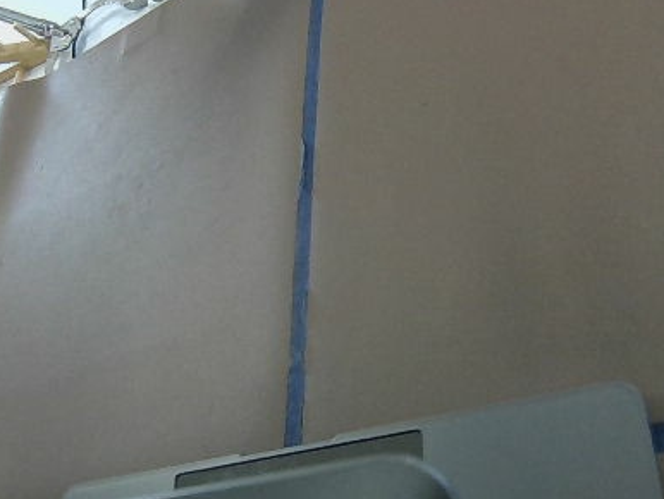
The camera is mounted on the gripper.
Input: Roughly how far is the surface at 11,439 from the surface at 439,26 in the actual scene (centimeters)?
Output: Around 36.3 cm.
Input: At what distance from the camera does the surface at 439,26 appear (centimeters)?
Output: Somewhere near 43.2 cm.
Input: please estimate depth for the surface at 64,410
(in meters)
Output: It's about 0.478 m away.
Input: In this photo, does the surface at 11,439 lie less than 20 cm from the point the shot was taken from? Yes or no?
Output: No.
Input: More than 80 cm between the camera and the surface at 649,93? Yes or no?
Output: No.
